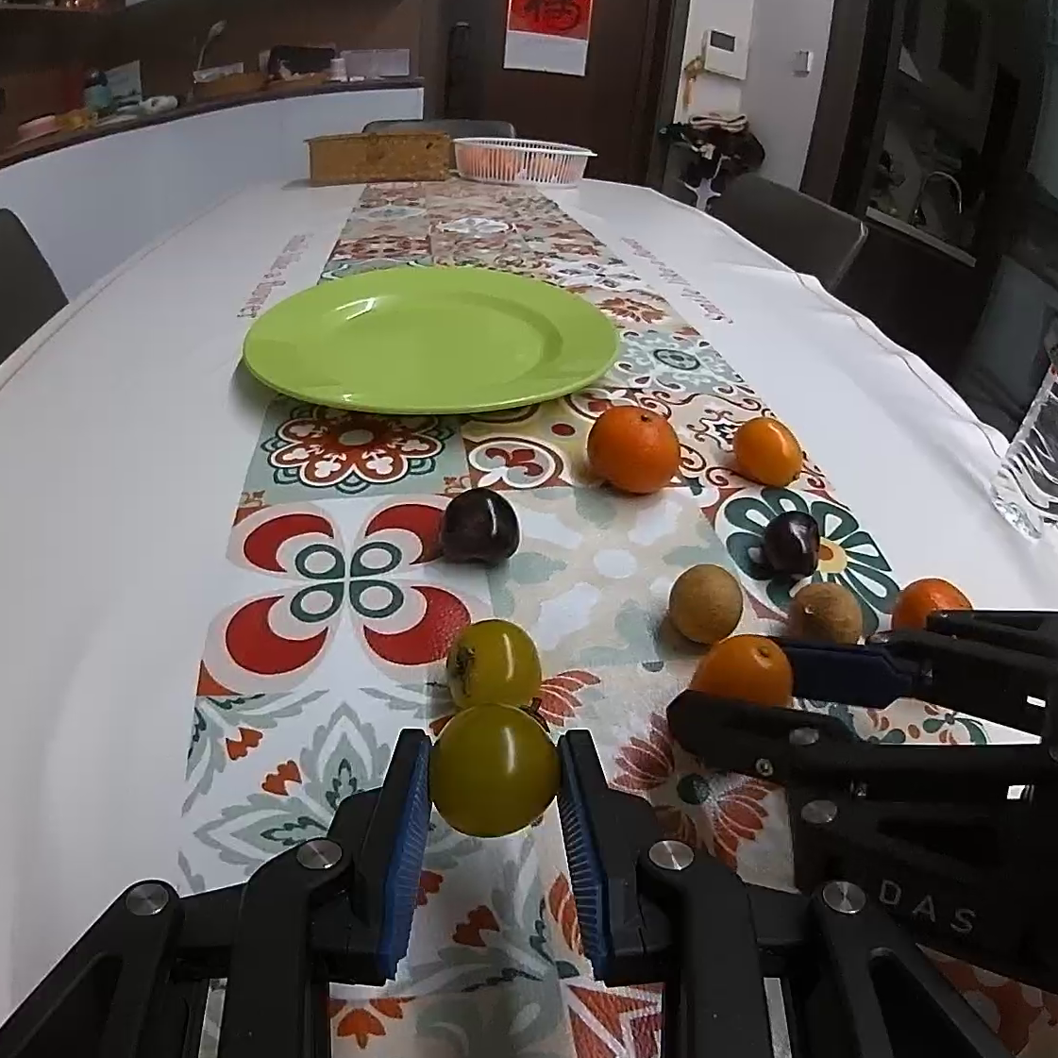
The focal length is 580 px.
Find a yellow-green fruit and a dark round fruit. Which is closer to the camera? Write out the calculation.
Yellow-green fruit: pixel (492, 777), depth ≈ 10.8 cm
Dark round fruit: pixel (481, 530), depth ≈ 19.7 cm
Depths: 10.8 < 19.7
Closer: yellow-green fruit
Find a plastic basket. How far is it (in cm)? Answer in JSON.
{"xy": [492, 159], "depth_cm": 78.9}
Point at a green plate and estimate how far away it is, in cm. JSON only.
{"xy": [387, 338], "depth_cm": 32.5}
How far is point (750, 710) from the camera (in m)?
0.132
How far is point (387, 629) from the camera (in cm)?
18.9
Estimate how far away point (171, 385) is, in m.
0.297
